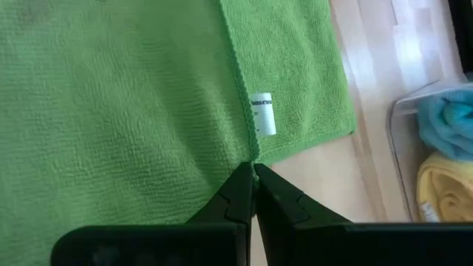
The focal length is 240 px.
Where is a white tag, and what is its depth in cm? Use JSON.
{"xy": [261, 102], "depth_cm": 14.3}
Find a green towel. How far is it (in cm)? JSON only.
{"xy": [128, 135], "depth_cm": 11.1}
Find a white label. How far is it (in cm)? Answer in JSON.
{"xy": [429, 213], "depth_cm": 22.3}
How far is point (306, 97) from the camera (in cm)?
16.4
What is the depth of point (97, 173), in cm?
10.6
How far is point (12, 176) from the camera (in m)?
0.093
